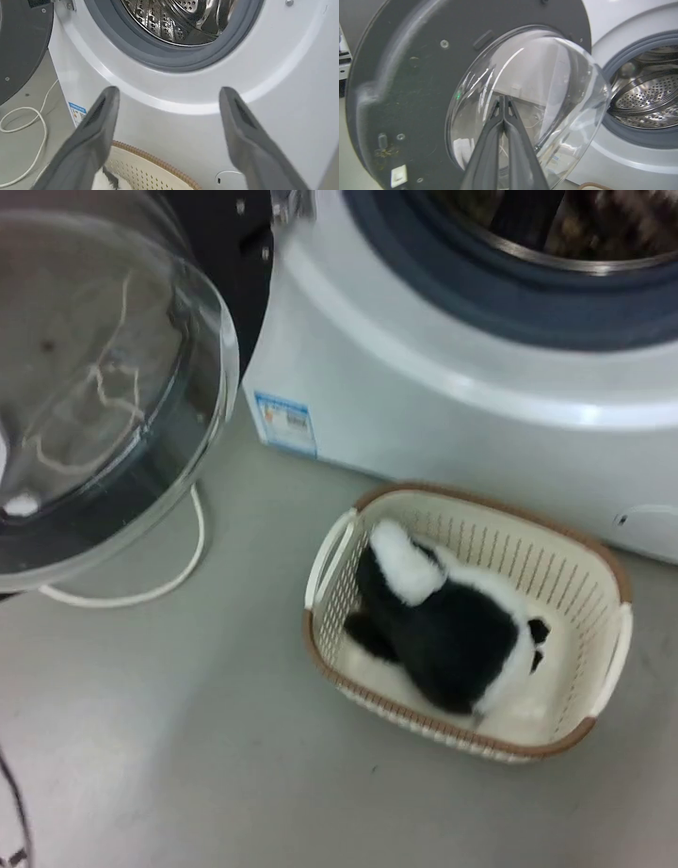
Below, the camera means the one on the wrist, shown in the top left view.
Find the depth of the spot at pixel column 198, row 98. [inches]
17.6
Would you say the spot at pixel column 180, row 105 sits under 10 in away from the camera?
no
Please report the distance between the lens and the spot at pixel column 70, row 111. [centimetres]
69.8
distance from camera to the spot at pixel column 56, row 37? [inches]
21.6
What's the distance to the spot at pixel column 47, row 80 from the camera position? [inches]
42.0
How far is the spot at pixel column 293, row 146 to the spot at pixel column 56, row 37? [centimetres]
51.4
